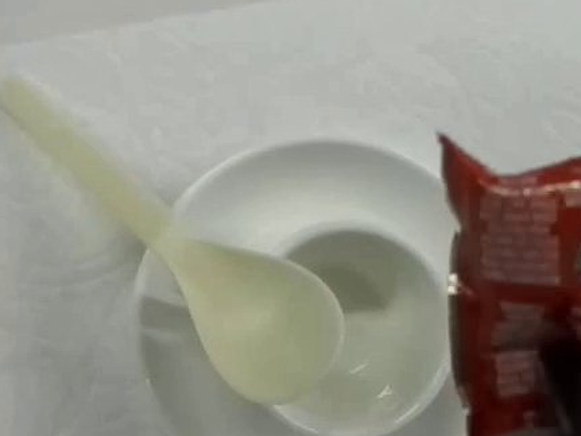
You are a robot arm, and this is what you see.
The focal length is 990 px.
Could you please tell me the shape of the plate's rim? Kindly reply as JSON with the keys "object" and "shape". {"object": "plate", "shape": "round"}
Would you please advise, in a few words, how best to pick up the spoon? Grip it gently by the handle.
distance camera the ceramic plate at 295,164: 0.317 m
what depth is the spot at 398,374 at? 0.304 m
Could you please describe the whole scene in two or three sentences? A round white plate with a small white bowl on it sits on a pale surface. A pale yellowish spoon lies across them, with its handle pointing to the upper left. A shiny red packet is partly in view on the right.
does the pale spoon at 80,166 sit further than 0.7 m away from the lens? no
